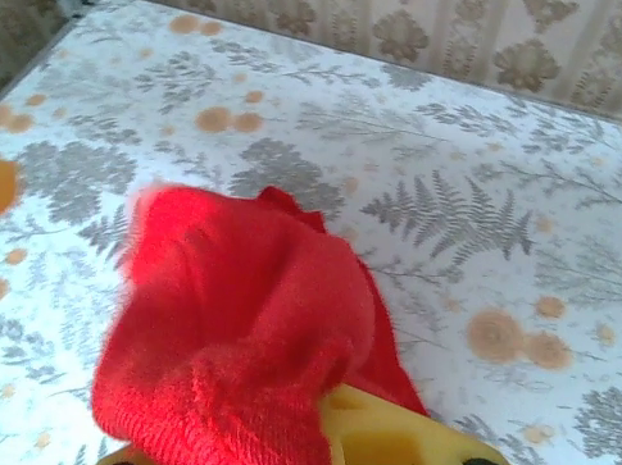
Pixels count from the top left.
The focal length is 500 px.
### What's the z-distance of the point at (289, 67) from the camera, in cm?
59.5 cm

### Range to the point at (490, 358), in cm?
41.6 cm

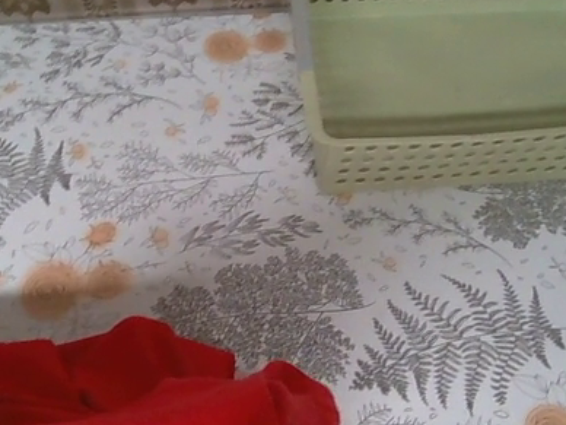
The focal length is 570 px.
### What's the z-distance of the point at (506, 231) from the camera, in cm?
44.5 cm

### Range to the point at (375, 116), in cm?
48.8 cm

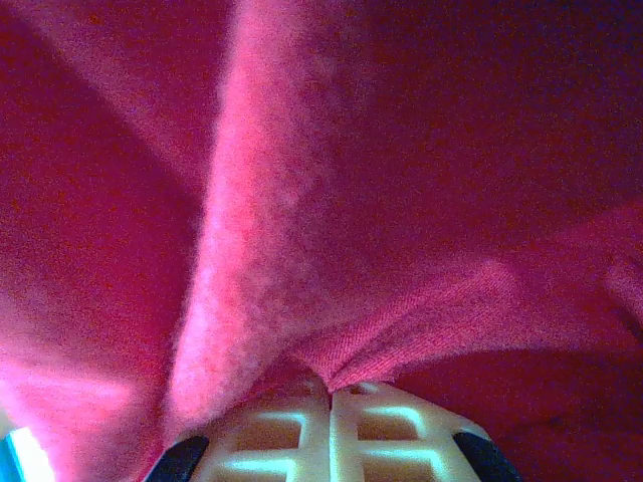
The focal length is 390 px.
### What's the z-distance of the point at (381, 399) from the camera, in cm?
7.5 cm

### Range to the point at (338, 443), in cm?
6.1 cm

